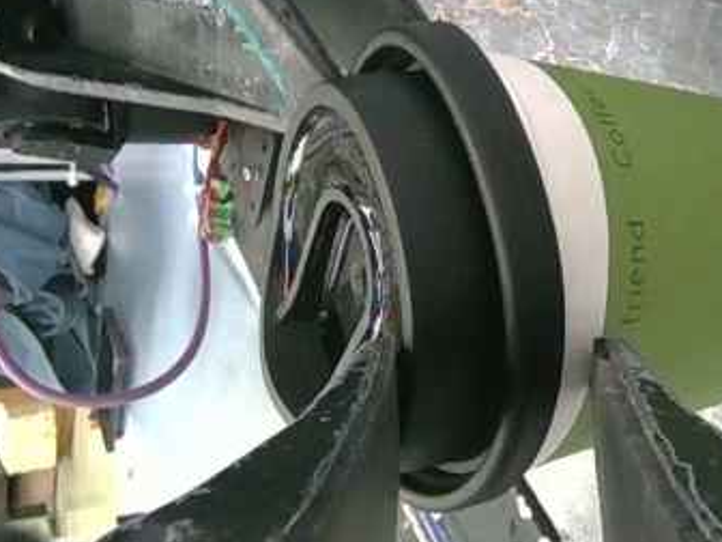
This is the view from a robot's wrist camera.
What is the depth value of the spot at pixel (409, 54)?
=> Estimated at 15.7 cm.
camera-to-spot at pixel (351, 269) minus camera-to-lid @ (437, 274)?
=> Looks like 2.9 cm.
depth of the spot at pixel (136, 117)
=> I'd say 55.8 cm.
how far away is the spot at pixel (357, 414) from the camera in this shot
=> 10.9 cm, roughly.
